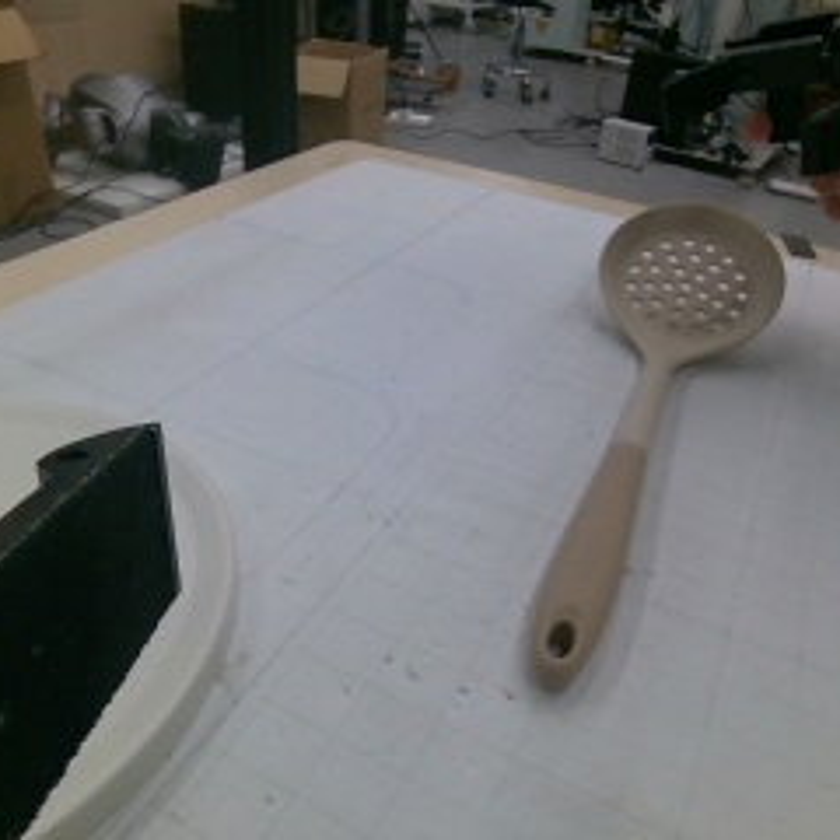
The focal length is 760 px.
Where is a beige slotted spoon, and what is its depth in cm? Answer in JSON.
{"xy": [691, 264], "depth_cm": 44.5}
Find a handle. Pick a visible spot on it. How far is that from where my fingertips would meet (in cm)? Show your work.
Where the fingertips would meet: at (502, 470), depth ≈ 11.4 cm
Handle: at (582, 572), depth ≈ 25.6 cm
Forward = object depth - fingertip depth = 25.6 - 11.4 = 14.2 cm
Right of the fingertips ≈ 3.9 cm
Down from the fingertips ≈ 4.4 cm
Total distance = √(forward² + right² + down²) = √(14.2² + 3.9² + 4.4²) = 15.4 cm
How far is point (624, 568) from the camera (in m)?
0.28
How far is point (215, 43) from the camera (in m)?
2.77
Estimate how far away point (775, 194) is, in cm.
310.6
